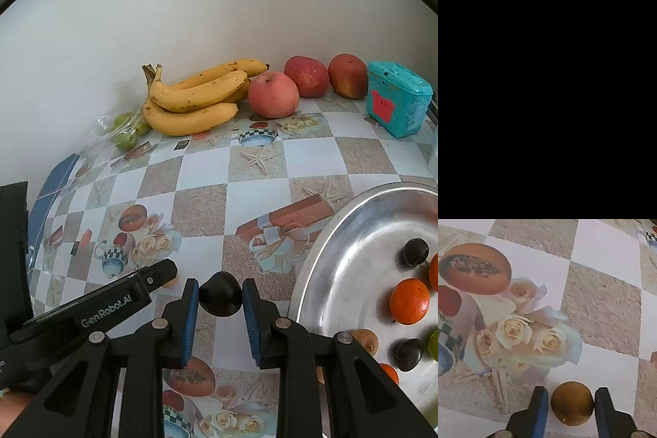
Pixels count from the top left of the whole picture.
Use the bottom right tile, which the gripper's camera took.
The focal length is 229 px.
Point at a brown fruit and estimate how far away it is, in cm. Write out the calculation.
Location: (571, 403)
Opposite edges: (553, 413), (591, 394)
Span in pixels = √((591 - 553)² + (413 - 394)²) = 42 px
Physical span ≈ 2.3 cm
Distance from the camera = focal length × physical span / span in pixels = 229 × 2.3 / 42 = 12.5 cm
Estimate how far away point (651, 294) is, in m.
0.192
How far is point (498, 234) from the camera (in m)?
0.156
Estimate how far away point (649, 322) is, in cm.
18.1
